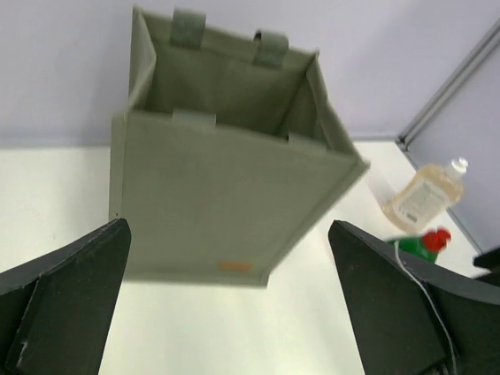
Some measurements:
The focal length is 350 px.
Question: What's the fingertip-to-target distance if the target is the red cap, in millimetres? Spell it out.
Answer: four hundred fourteen millimetres

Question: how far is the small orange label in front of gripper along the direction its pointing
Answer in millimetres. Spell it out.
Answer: one hundred sixty-three millimetres

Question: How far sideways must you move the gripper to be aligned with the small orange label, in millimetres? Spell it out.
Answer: eight millimetres to the left

